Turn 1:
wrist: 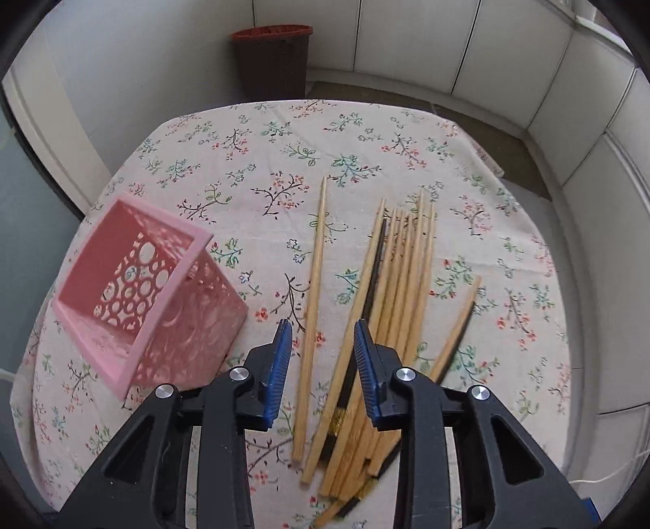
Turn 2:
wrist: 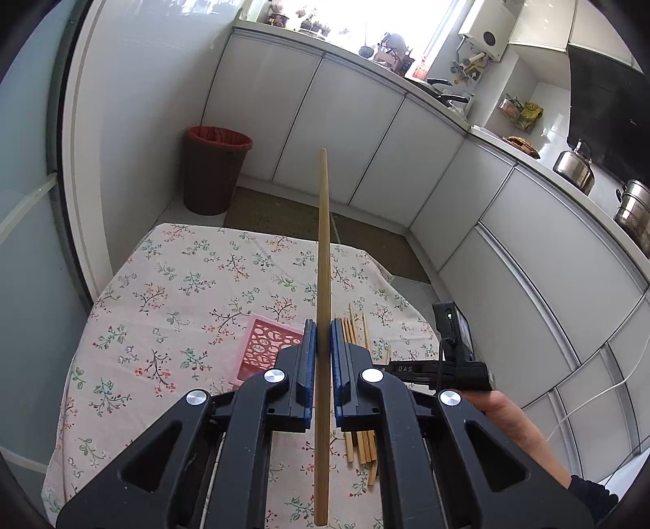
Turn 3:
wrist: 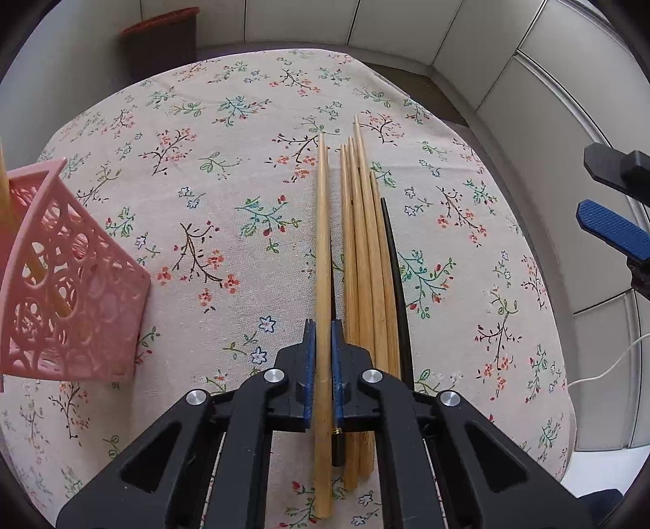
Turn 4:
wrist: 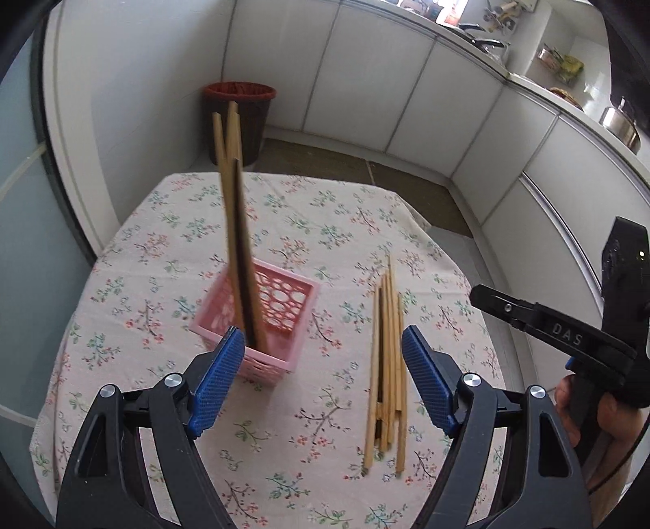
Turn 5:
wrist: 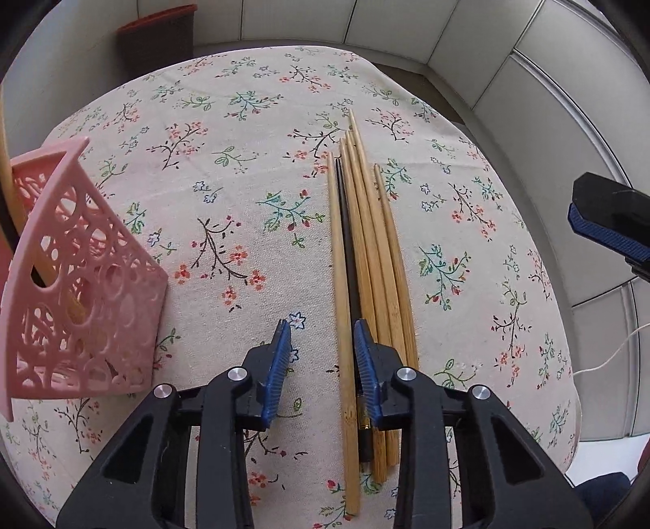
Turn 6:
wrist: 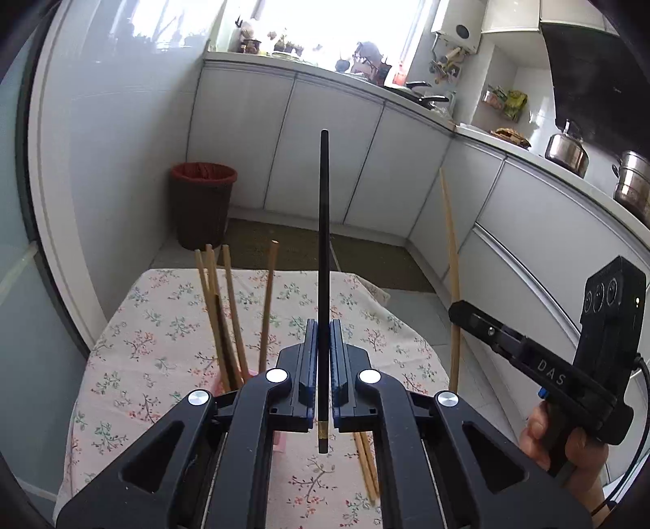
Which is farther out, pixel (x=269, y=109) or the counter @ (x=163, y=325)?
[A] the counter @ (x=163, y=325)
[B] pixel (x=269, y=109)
B

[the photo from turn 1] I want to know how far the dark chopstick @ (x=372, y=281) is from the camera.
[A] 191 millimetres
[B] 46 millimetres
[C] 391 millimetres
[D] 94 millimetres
A

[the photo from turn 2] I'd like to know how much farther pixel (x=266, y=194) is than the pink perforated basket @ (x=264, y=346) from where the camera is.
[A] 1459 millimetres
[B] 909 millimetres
B

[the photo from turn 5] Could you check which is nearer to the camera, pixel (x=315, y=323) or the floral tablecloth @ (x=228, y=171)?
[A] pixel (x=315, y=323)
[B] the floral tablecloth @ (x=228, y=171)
A

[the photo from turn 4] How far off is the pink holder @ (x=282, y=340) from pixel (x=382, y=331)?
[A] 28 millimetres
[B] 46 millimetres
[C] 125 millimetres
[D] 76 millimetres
C

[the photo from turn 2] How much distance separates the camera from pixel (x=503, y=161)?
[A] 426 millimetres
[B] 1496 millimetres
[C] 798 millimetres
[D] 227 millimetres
C

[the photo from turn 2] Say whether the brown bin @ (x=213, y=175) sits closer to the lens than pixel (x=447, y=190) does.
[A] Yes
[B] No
A

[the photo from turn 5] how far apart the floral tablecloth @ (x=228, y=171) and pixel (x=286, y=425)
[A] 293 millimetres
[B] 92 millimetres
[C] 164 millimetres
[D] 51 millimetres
C

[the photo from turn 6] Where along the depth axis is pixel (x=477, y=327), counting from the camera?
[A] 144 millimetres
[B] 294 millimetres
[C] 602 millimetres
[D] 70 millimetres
A

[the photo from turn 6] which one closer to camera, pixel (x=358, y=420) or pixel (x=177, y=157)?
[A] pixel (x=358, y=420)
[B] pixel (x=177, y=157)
A

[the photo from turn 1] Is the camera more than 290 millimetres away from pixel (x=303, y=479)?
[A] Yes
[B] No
B

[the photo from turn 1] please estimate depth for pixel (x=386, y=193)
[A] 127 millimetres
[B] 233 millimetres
B

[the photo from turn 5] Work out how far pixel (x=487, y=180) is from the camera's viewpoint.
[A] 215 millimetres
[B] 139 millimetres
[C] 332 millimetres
A

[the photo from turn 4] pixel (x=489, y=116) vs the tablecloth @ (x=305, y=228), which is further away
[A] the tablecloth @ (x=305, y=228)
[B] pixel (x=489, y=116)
B

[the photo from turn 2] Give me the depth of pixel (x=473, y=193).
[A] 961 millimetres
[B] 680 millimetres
A

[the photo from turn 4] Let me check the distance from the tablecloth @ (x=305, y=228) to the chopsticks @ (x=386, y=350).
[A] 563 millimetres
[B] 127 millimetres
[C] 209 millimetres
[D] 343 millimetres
C

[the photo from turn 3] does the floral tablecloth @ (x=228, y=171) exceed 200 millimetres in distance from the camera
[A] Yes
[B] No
B

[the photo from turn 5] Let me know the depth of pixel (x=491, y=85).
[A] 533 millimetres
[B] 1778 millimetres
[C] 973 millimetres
A

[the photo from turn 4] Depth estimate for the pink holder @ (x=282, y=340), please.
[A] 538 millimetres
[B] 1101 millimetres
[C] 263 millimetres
C

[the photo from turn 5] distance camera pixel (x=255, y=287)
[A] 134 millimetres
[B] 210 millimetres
A

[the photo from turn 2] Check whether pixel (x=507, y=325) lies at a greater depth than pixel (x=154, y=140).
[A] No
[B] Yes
B

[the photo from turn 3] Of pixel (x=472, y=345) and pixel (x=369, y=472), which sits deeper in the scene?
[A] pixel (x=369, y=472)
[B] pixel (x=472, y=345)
B

